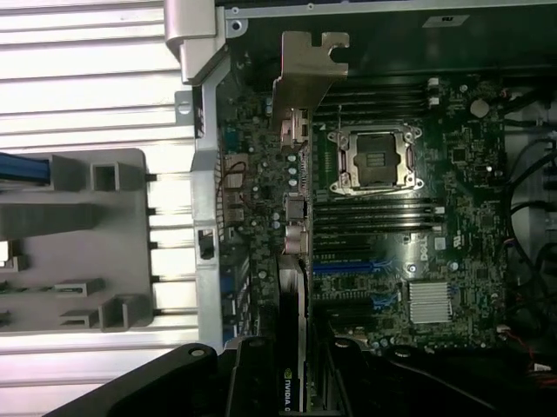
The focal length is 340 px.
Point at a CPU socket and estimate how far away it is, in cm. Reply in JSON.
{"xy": [376, 154], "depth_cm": 37.1}
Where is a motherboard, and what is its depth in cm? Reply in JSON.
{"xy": [403, 171], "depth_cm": 36.8}
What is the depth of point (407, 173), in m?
0.37
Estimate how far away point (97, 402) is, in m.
0.07
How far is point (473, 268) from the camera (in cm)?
37.5
